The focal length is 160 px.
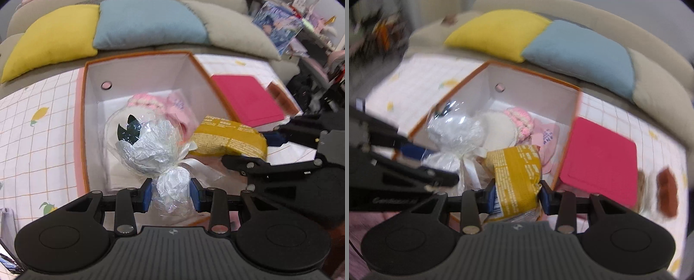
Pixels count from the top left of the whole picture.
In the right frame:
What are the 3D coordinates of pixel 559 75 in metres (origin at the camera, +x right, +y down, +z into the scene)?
(0.145, -0.253, 0.535)

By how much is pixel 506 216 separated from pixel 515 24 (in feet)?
2.345

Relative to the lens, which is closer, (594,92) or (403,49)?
(594,92)

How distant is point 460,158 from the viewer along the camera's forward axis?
0.171 m

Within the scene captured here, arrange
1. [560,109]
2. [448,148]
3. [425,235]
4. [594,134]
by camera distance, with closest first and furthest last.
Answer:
[425,235]
[448,148]
[594,134]
[560,109]

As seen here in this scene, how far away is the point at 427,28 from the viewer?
689mm

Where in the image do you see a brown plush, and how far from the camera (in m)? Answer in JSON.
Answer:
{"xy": [641, 180], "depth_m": 0.242}

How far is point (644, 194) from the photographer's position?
0.291 metres

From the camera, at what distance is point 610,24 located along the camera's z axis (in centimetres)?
73.3

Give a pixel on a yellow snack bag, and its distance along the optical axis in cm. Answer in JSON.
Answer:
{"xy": [516, 174], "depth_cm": 13.2}

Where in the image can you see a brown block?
(667, 191)

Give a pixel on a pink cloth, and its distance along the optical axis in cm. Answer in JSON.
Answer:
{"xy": [547, 138], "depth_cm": 35.0}

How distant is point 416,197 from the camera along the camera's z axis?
0.276 feet

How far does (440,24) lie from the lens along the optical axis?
28.47 inches

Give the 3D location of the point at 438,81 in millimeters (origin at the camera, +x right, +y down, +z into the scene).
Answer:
(-277, -218, 472)

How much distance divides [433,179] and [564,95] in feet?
0.960

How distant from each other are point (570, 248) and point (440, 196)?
0.075 m

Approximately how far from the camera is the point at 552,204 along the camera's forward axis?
0.314ft

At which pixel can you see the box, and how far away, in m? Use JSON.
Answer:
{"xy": [532, 95], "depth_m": 0.353}

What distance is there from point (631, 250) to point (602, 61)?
58.1cm

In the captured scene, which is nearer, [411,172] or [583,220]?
[411,172]

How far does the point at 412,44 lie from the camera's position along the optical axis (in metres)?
0.700
